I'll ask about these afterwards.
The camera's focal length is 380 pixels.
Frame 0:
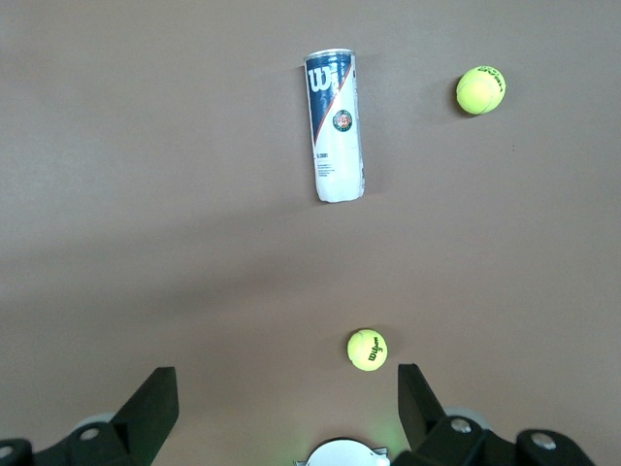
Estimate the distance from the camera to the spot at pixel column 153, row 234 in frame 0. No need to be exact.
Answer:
The spot at pixel column 153, row 234 in frame 0 appears at a camera distance of 64 cm.
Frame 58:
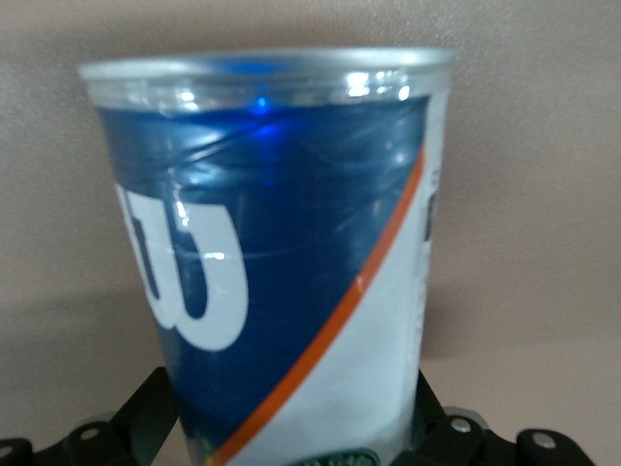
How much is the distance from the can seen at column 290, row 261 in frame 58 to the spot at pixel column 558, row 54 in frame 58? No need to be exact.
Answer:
The distance from the can seen at column 290, row 261 in frame 58 to the spot at pixel column 558, row 54 in frame 58 is 10 cm.
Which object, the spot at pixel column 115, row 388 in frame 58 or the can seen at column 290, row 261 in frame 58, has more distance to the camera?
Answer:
Of the spot at pixel column 115, row 388 in frame 58 and the can seen at column 290, row 261 in frame 58, the more distant from the viewpoint is the spot at pixel column 115, row 388 in frame 58.
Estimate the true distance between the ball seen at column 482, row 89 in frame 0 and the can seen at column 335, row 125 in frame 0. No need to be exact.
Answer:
The straight-line distance between the ball seen at column 482, row 89 in frame 0 and the can seen at column 335, row 125 in frame 0 is 22 cm.
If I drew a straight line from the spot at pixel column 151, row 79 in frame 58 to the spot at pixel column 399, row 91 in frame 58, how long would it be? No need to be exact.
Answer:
distance from the spot at pixel column 151, row 79 in frame 58 to the spot at pixel column 399, row 91 in frame 58 is roughly 6 cm
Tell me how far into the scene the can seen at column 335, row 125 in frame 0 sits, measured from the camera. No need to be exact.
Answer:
The depth of the can seen at column 335, row 125 in frame 0 is 53 cm.
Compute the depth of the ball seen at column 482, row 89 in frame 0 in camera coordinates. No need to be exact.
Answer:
The ball seen at column 482, row 89 in frame 0 is at a depth of 53 cm.
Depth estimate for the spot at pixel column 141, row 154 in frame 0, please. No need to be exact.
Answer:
The camera is separated from the spot at pixel column 141, row 154 in frame 0 by 61 cm.
